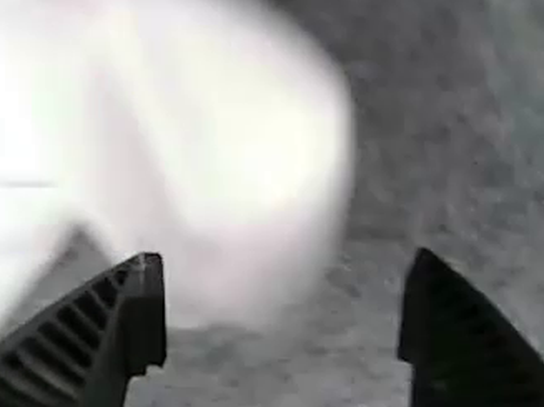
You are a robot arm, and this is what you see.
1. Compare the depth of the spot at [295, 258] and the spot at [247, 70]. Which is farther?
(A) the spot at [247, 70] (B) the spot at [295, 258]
(B) the spot at [295, 258]
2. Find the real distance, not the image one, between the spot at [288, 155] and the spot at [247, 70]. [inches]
0.8 inches
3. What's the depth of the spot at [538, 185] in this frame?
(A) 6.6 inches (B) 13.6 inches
(A) 6.6 inches
